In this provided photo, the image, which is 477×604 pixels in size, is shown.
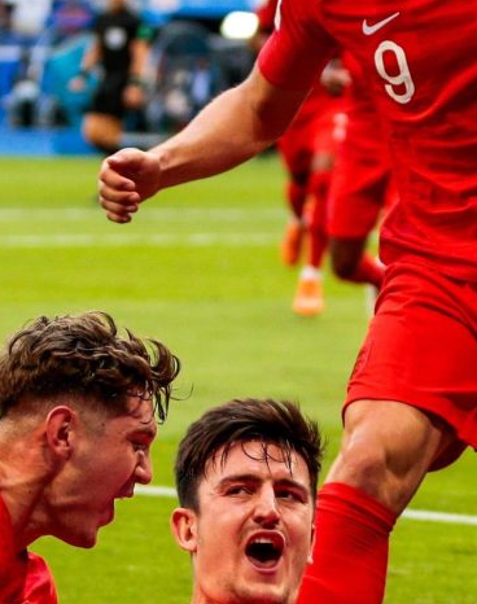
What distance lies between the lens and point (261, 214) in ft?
78.4

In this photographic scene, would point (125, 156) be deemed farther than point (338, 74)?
No

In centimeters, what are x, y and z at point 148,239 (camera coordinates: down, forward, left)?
(-56, 2015, 80)

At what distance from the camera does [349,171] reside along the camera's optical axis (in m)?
12.0

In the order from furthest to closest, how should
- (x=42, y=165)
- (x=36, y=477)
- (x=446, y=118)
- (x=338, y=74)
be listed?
(x=42, y=165), (x=338, y=74), (x=446, y=118), (x=36, y=477)

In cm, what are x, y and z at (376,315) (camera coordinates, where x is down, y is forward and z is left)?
(3, 532, -32)

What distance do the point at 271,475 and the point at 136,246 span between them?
48.5 ft

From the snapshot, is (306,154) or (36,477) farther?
(306,154)

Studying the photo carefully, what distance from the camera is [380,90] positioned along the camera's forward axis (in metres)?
5.37

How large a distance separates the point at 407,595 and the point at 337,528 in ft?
6.18

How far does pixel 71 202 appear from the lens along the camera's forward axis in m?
24.7

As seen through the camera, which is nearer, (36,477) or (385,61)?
(36,477)

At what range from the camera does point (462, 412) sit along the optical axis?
514 centimetres

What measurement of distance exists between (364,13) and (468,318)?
29.7 inches

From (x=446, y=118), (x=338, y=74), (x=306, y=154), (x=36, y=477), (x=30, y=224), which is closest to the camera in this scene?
(x=36, y=477)

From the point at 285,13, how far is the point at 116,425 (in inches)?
71.7

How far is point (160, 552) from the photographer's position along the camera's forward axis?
24.2 feet

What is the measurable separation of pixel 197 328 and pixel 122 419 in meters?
9.41

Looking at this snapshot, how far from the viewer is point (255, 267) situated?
17.7 m

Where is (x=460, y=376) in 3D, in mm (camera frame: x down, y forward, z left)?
(169, 5140, -505)

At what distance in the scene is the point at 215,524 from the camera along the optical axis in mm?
4423

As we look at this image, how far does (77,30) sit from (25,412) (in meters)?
33.5

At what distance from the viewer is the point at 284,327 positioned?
13.8 metres
